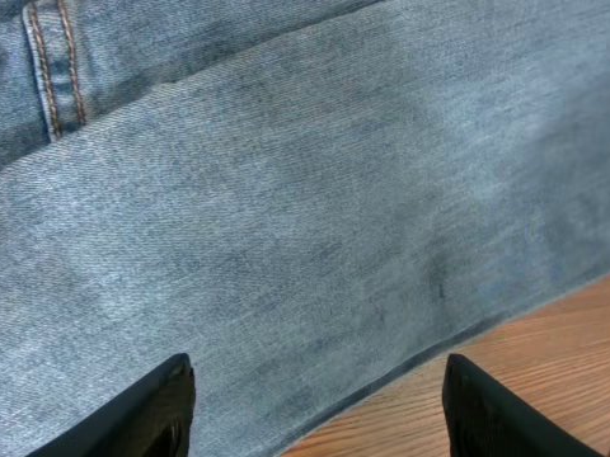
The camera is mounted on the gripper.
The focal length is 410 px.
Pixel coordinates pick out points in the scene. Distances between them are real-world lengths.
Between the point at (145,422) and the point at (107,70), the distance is 124 mm.
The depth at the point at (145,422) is 71 mm.
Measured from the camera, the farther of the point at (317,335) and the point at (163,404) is the point at (317,335).
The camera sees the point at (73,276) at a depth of 166 mm.
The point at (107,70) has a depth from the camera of 147 mm.
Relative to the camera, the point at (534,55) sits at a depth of 219 mm.
